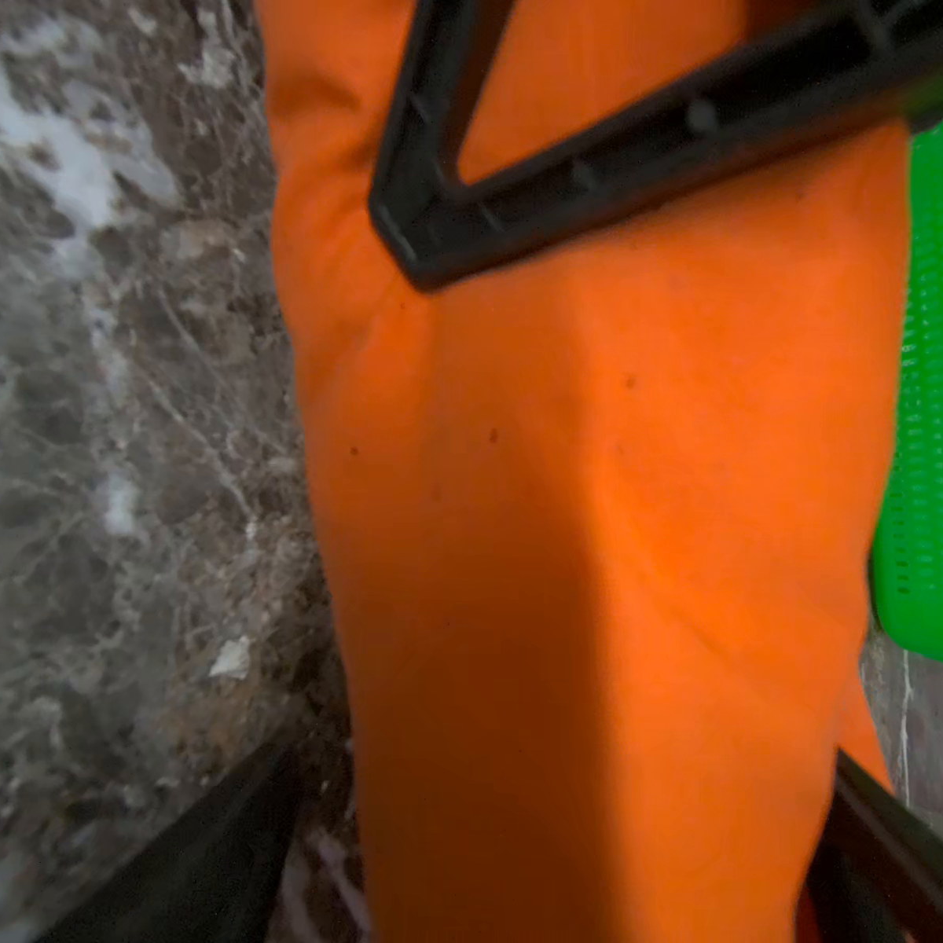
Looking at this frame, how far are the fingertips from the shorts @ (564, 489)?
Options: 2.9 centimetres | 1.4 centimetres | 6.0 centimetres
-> 6.0 centimetres
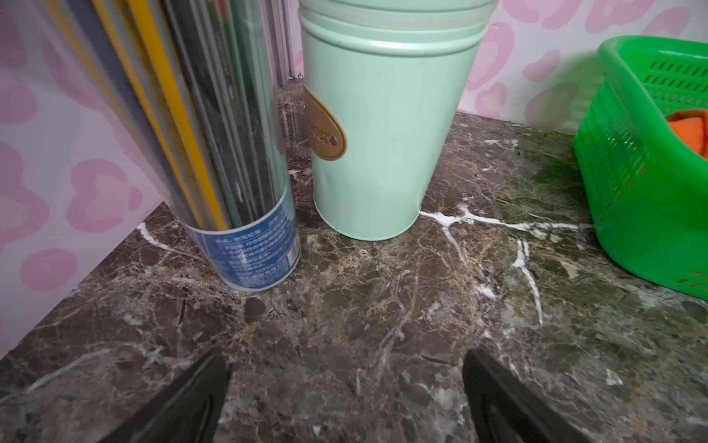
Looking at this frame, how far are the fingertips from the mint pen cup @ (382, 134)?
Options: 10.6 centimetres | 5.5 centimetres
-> 10.6 centimetres
